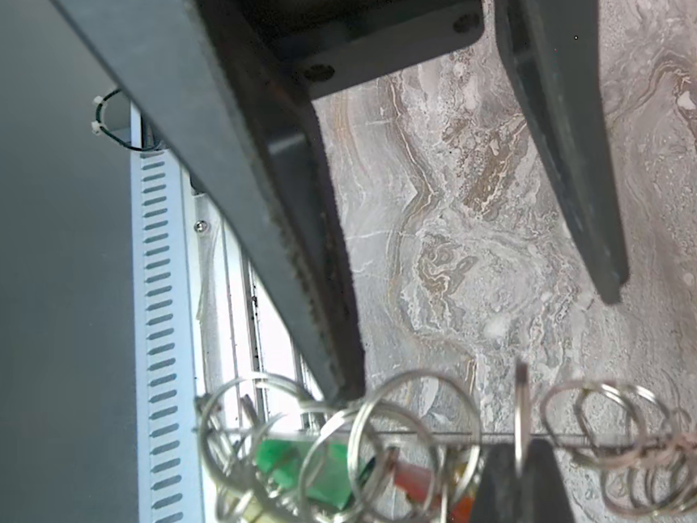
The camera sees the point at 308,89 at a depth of 0.146 metres.
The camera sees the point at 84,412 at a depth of 0.490 metres.
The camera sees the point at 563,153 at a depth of 0.089 metres.
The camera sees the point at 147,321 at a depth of 0.503 metres.
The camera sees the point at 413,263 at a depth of 0.475 metres.
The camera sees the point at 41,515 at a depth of 0.473 metres.
